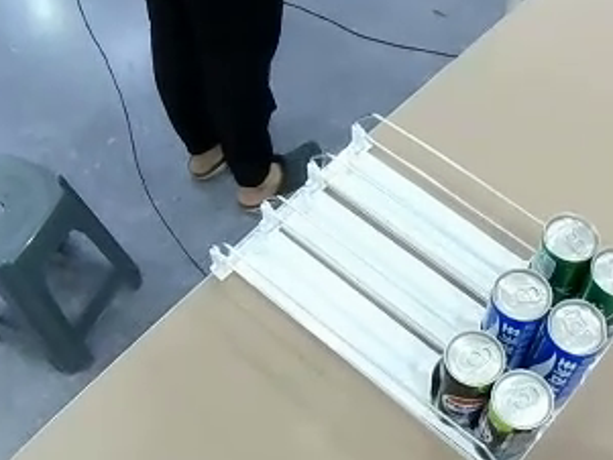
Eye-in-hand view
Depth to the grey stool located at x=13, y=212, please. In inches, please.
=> 56.3 inches
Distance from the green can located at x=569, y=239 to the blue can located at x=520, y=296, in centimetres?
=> 7.7 centimetres
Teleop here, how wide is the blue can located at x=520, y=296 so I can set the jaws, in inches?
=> 1.8 inches
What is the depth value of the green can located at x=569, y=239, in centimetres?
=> 62.7 centimetres
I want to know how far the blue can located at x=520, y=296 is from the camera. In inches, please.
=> 23.7 inches
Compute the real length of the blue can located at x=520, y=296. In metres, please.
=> 0.069 metres
